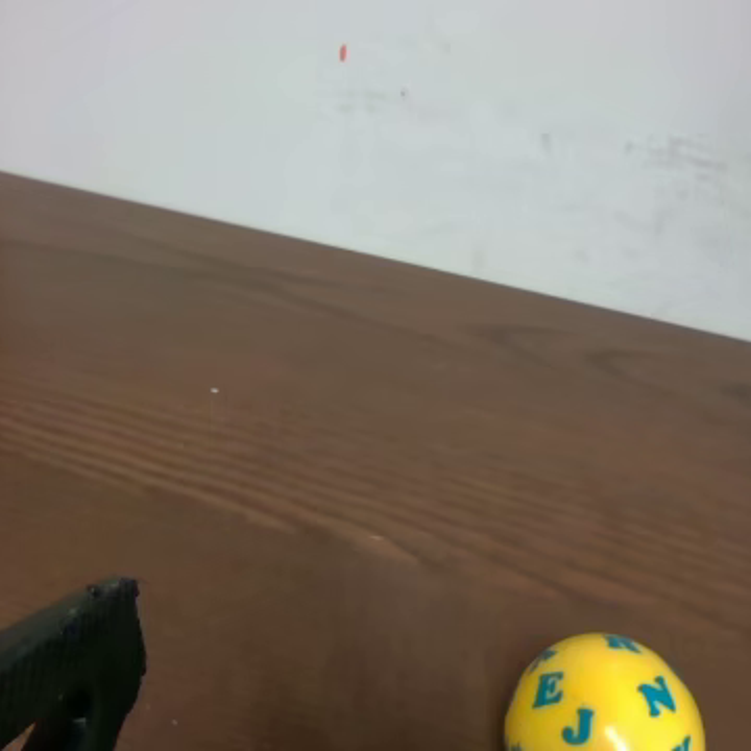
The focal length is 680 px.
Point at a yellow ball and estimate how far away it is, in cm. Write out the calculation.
Position in the image: (601, 697)
Edges: (516, 692), (689, 692)
Size in the image = 689 − 516 = 173 px
Real size ≈ 5.6 cm
Distance from the camera = focal length × real size ÷ size in the image = 680 × 5.6 ÷ 173 = 22.0 cm
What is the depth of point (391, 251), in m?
0.606
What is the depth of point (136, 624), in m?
0.096
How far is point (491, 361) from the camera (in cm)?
49.5
